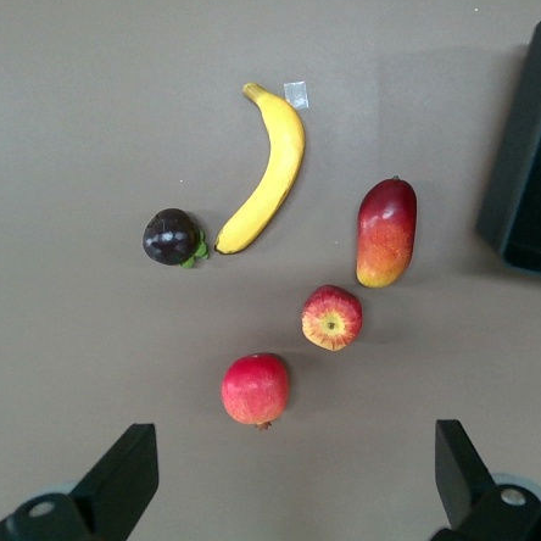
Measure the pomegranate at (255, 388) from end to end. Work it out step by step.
Physical span ≈ 7.8 cm
Opposite edges: (255, 353), (255, 424)
Span in pixels = 424 - 353 = 71 px
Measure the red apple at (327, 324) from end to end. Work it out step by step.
Physical span ≈ 6.8 cm
Opposite edges: (318, 345), (345, 290)
Span in pixels = sqrt((345 - 318)^2 + (345 - 290)^2) = 61 px
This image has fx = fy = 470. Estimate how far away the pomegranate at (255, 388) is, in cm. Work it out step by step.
Distance = focal length * physical span / span in pixels = 470 * 7.8 / 71 = 51.6 cm
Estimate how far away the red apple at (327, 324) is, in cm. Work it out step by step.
Distance = focal length * physical span / span in pixels = 470 * 6.8 / 61 = 52.4 cm
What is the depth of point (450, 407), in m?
0.587
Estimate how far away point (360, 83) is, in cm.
52.2
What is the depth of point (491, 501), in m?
0.104
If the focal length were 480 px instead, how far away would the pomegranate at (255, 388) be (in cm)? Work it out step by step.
Distance = focal length * physical span / span in pixels = 480 * 7.8 / 71 = 52.7 cm
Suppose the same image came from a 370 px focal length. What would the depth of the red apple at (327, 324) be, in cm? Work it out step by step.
Distance = focal length * physical span / span in pixels = 370 * 6.8 / 61 = 41.2 cm
